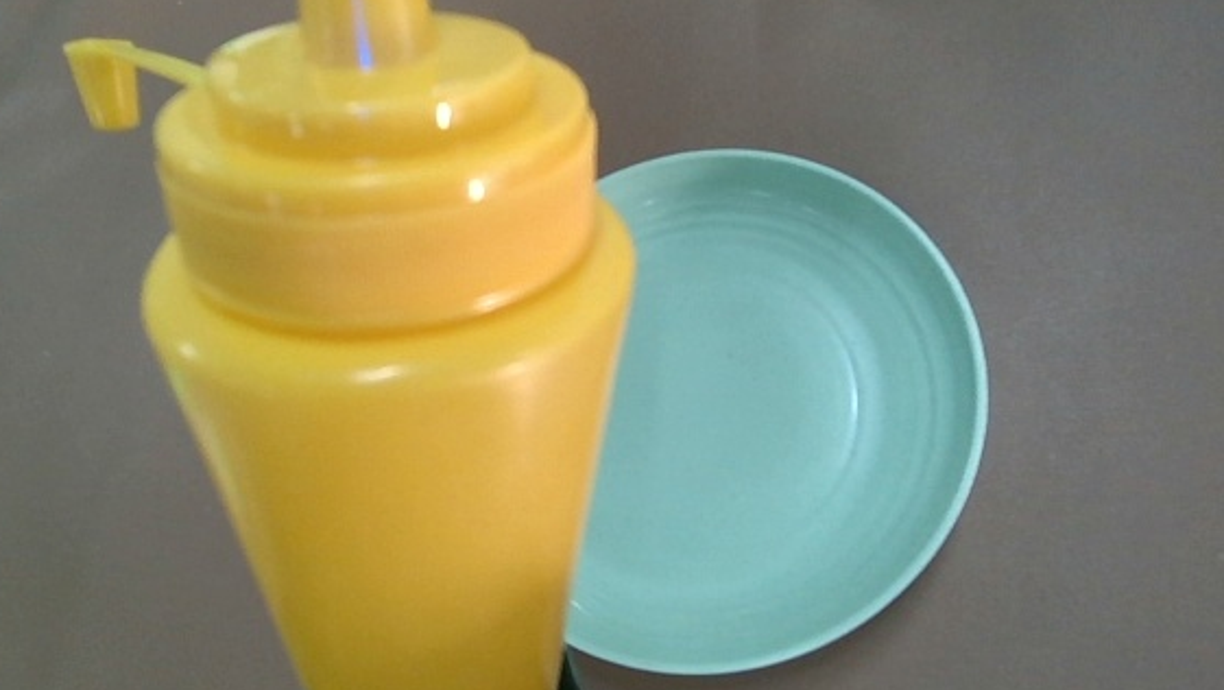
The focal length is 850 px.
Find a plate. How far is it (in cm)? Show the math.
Pixel: (799, 418)
Edge pixels: (766, 664), (803, 163)
Span in the image = sqrt((803 - 766)**2 + (664 - 163)**2) = 502 px
Actual span ~ 18.1 cm
Depth = focal length * actual span / span in the image = 850 * 18.1 / 502 = 30.6 cm
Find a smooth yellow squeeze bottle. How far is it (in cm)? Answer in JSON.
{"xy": [387, 289], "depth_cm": 6.0}
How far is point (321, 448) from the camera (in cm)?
6.2
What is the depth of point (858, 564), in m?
0.273
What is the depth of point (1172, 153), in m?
0.297
